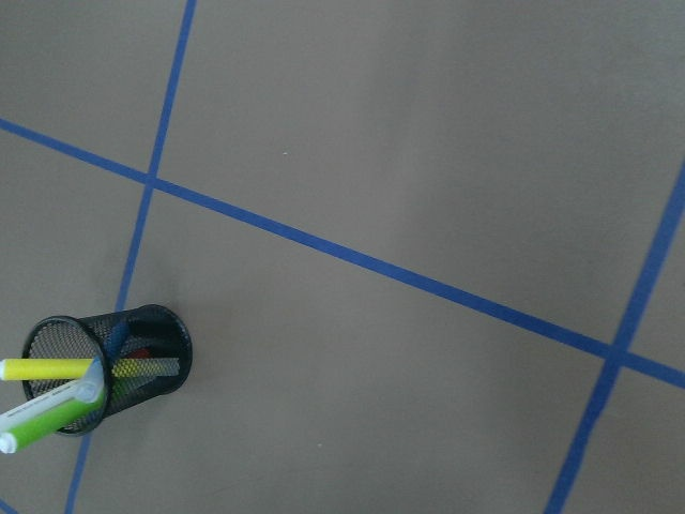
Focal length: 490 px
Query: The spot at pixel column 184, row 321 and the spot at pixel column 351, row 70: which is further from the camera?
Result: the spot at pixel column 184, row 321
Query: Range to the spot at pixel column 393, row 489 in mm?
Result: 373 mm
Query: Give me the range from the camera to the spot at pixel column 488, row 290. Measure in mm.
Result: 344 mm
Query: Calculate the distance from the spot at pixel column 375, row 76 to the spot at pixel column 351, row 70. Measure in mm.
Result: 20 mm
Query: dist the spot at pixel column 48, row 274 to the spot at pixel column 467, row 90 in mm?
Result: 434 mm
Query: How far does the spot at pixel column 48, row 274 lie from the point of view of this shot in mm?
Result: 498 mm
